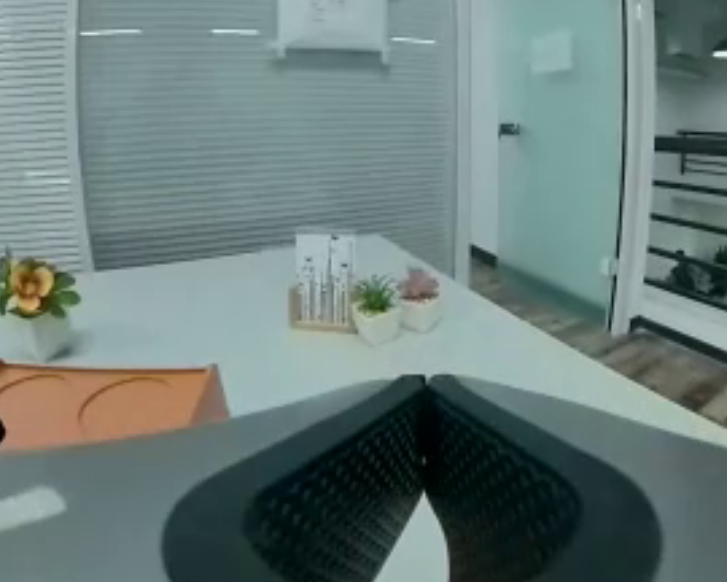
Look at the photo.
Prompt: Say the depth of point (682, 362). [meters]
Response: Approx. 1.462 m.

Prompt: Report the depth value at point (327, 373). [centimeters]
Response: Approx. 48.7 cm.

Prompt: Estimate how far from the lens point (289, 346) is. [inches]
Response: Approx. 21.5 in.

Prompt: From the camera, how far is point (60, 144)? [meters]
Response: Approx. 0.875 m.

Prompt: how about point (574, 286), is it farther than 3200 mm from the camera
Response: No.

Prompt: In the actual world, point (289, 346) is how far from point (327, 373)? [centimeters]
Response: Approx. 8.2 cm.

